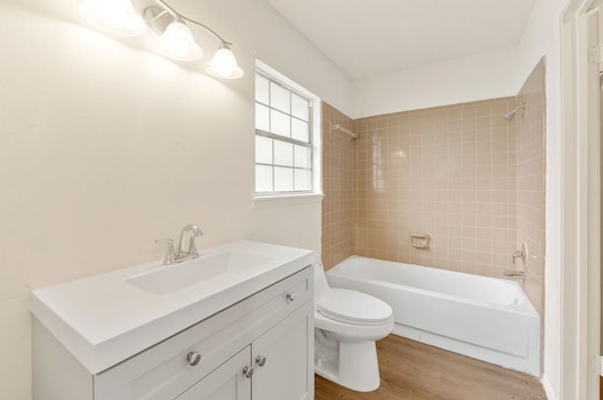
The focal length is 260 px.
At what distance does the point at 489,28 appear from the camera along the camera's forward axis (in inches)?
83.9

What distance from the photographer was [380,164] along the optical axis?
3031 mm

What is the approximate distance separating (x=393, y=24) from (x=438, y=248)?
6.90 ft

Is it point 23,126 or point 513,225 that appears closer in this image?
point 23,126

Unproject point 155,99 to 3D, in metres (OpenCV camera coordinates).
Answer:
(-0.64, -0.44, 1.13)

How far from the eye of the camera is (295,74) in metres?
2.05

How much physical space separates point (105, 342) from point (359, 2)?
2.21 meters

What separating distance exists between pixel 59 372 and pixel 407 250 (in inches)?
112

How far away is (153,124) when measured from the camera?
3.69ft

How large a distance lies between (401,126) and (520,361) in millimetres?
2201

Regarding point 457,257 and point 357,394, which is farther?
point 457,257

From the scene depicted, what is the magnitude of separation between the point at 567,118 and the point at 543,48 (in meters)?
0.64

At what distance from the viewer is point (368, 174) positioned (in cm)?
310

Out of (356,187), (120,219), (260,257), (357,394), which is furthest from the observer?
(356,187)

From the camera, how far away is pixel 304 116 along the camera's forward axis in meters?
2.36

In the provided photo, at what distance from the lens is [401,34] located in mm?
2182

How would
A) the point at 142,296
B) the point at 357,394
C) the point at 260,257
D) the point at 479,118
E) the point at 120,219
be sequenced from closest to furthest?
the point at 142,296
the point at 120,219
the point at 260,257
the point at 357,394
the point at 479,118

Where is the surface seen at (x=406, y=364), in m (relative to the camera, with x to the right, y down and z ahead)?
(0.73, 1.15, 1.87)

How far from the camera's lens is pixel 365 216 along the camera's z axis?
123 inches

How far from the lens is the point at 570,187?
1.33 metres

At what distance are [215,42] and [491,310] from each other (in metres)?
2.46

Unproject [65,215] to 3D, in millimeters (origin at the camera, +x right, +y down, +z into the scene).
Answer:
(-807, 51, 876)

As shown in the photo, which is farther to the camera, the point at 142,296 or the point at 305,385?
the point at 305,385
